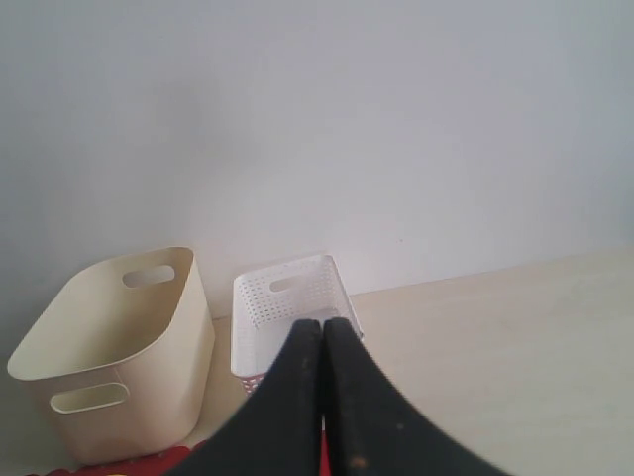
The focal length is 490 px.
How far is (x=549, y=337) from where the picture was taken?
0.59m

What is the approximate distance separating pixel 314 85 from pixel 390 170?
0.497ft

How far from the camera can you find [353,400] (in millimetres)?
81

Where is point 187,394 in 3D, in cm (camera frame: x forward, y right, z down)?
(55.5, -14.4, 19.8)

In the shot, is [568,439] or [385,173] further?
[385,173]

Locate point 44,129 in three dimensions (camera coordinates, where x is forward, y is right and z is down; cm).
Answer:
(62.3, -34.3, -11.3)

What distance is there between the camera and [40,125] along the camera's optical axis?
0.62 meters

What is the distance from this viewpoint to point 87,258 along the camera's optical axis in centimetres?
71.4

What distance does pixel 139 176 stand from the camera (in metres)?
0.65

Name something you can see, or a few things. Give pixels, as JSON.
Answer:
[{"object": "bin", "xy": [120, 358]}]

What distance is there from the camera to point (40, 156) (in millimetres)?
640

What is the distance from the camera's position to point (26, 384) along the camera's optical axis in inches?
19.14

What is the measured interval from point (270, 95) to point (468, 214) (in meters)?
0.32

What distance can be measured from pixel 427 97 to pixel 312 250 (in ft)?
0.87

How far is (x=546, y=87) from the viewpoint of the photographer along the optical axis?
1.992 feet

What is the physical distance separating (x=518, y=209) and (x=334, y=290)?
28.1 centimetres

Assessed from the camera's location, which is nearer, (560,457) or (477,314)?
(560,457)

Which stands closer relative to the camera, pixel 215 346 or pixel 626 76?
pixel 626 76
